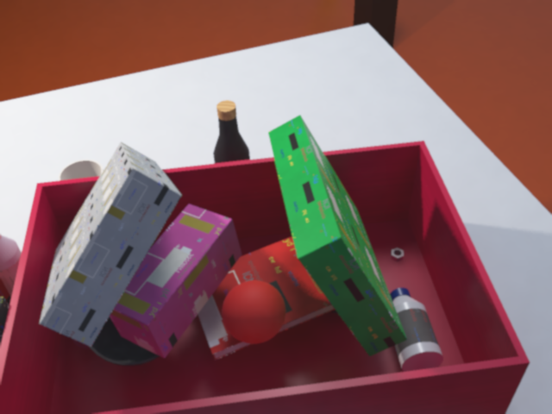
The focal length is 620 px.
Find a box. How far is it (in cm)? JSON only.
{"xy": [177, 279], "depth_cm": 77.6}
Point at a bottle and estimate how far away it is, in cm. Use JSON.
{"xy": [417, 333], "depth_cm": 84.8}
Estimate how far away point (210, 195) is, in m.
0.983
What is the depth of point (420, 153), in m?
0.968
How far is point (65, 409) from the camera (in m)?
0.850
